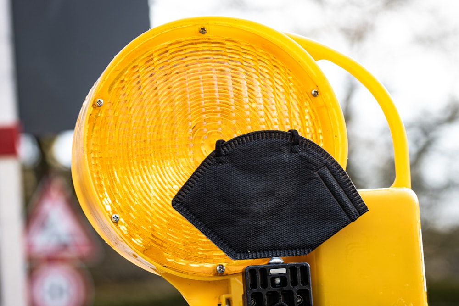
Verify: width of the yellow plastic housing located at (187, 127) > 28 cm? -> no
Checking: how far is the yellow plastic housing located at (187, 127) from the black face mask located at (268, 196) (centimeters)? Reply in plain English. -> 9.3 cm
